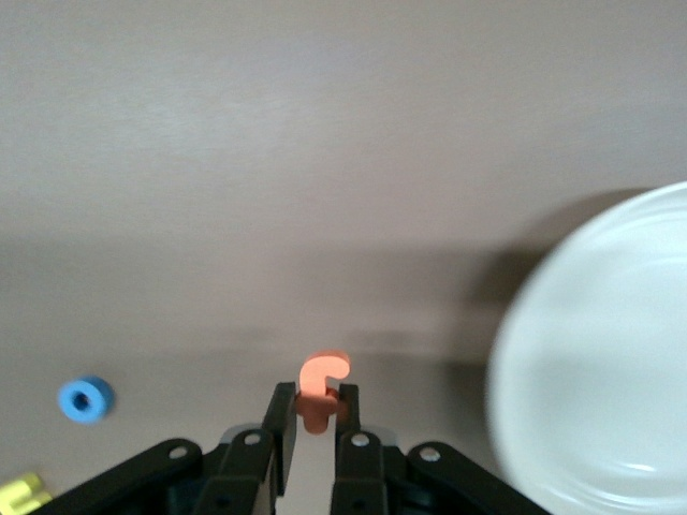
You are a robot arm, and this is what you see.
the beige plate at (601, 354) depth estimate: 21.4 cm
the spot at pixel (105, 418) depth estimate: 23.9 cm
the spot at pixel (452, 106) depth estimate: 20.3 cm
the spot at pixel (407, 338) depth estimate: 22.3 cm
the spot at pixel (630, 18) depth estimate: 19.4 cm
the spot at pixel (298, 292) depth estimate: 22.2 cm
